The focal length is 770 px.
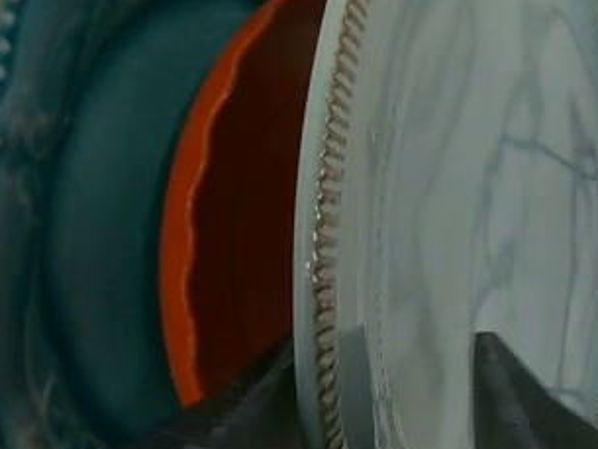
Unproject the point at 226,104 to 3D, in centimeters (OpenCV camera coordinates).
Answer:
(-1.6, -2.7, 18.0)

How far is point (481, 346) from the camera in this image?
0.425 feet

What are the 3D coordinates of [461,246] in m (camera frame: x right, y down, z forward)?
(0.036, 0.005, 0.167)

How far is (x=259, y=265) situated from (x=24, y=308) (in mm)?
51

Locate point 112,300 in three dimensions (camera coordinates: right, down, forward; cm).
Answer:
(-4.2, 1.8, 18.4)

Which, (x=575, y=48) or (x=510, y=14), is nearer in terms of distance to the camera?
(x=510, y=14)

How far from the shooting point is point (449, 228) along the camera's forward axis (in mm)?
162

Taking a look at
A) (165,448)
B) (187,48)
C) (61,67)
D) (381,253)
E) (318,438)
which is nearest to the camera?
(165,448)

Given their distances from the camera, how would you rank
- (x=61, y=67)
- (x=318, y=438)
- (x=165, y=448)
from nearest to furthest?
(x=165, y=448) → (x=318, y=438) → (x=61, y=67)

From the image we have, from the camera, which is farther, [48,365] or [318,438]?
[48,365]

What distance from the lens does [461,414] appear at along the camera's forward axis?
0.528 feet

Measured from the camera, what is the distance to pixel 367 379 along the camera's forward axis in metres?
0.122

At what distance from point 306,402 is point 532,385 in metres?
0.033

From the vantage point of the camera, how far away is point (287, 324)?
0.625ft

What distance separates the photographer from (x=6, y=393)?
156 mm

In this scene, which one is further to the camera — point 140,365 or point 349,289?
point 140,365

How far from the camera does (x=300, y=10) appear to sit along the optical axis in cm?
19.6

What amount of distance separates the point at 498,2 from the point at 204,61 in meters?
0.078

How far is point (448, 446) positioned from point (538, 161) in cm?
8.2

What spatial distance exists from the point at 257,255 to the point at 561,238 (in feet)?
0.285

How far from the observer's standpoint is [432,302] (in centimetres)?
15.4

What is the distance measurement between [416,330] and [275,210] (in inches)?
2.22

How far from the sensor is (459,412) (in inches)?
6.30
